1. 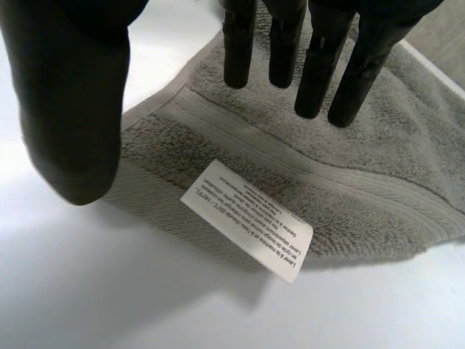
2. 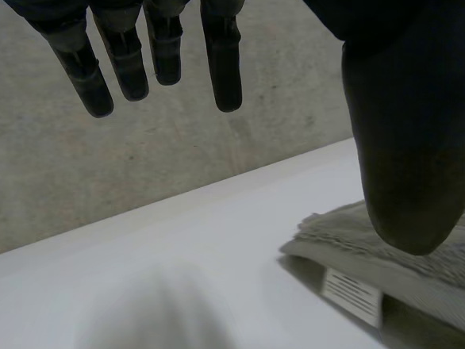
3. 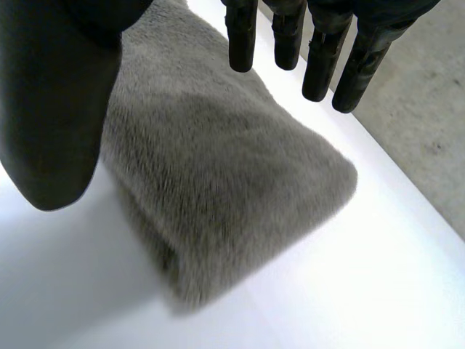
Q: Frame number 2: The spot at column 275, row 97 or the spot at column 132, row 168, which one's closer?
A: The spot at column 132, row 168
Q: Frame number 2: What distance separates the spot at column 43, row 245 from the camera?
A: 52.2 centimetres
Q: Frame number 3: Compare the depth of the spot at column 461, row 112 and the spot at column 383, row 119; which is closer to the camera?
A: The spot at column 461, row 112
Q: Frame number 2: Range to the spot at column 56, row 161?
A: 56.0 centimetres
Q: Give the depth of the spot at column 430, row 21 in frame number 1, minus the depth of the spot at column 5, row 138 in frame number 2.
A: 11.9 centimetres
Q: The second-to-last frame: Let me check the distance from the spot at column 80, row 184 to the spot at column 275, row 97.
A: 45.3 centimetres
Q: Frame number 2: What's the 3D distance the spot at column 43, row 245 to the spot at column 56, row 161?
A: 15.1 centimetres
